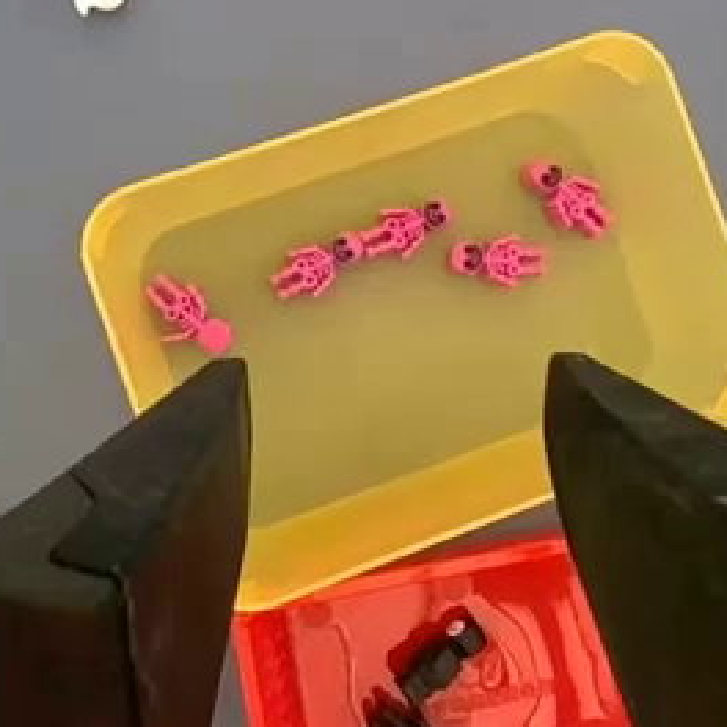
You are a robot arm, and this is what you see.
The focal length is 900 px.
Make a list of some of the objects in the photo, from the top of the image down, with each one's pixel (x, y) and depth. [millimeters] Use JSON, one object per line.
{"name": "pink skeleton figure", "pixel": [571, 202], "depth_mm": 322}
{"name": "pink skeleton figure", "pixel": [400, 232], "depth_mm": 315}
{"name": "pink skeleton figure", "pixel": [508, 260], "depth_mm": 319}
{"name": "pink skeleton figure", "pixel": [312, 271], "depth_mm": 314}
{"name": "pink skeleton figure", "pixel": [177, 304], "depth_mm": 310}
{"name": "black plastic part", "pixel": [439, 665], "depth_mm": 307}

